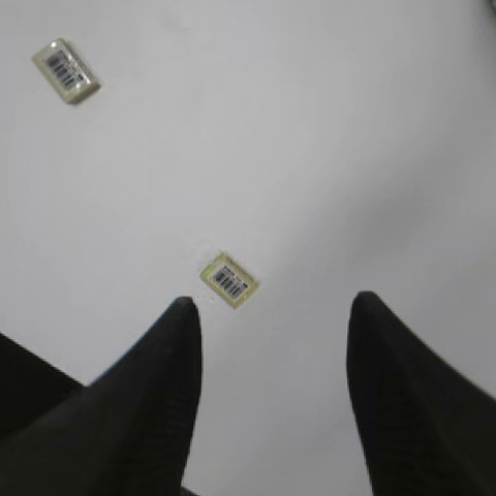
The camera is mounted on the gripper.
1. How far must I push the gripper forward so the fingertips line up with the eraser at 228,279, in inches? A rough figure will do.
7 inches ahead.
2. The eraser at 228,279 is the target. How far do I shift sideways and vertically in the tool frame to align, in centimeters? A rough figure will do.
You'd move 3 centimeters left and 9 centimeters down.
